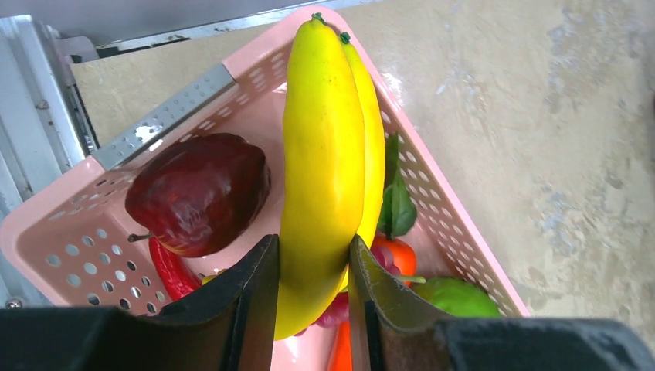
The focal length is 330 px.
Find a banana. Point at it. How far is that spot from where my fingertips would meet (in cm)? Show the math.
Where the fingertips would meet: at (315, 242), depth ≈ 14.8 cm
Banana: at (324, 139), depth ≈ 11.5 cm
Ahead = object depth - fingertip depth = 11.5 - 14.8 = -3.3 cm
Right of the fingertips ≈ 0.5 cm
Down from the fingertips ≈ -4.1 cm
Total distance = sqrt(ahead^2 + right^2 + down^2) = sqrt((-3.3)^2 + 0.5^2 + (-4.1)^2) = 5.3 cm
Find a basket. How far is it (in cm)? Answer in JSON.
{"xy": [47, 224], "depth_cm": 17.7}
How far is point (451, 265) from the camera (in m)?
0.283
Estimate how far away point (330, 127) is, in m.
0.115
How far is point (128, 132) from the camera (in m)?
0.168
